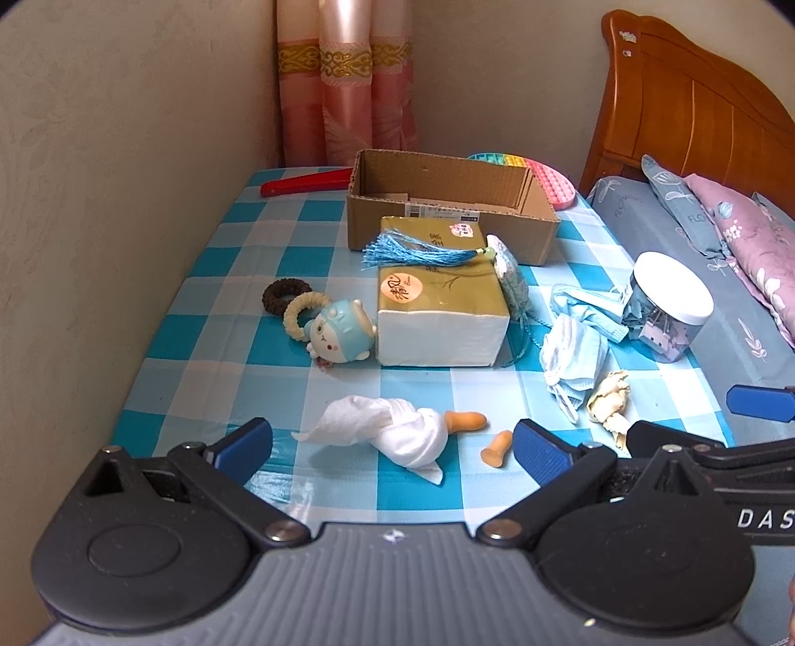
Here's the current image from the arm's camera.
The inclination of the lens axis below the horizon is 45 degrees.
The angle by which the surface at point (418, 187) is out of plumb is 3 degrees.
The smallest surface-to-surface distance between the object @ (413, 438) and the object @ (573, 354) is 9.6 centimeters.
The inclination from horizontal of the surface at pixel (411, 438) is 33 degrees.
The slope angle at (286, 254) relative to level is 0 degrees.
